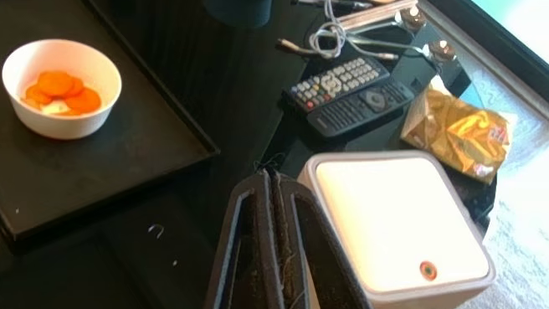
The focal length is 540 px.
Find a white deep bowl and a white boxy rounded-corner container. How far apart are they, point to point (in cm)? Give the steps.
White deep bowl: at (65, 55), depth ≈ 60.3 cm
White boxy rounded-corner container: at (389, 202), depth ≈ 49.9 cm
Offset in the image plane ≈ 37.3 cm
Depth offset = 60.3 - 49.9 = 10.4 cm
Distance = √(offset in the image plane² + depth offset²) = √(37.3² + 10.4²) = 38.7 cm
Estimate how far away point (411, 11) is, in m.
0.950
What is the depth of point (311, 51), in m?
0.811
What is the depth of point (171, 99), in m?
0.646
